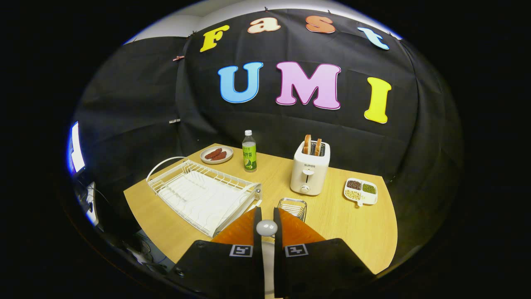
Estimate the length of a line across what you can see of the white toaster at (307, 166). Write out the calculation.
Actual size ≈ 11.2 cm
Endpoints: (293, 165), (327, 169)
Size in the image = sqrt((327 - 293)^2 + (169 - 165)^2) = 34 px
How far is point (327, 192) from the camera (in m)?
0.483
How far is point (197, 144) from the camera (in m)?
0.985
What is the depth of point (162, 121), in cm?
76.1
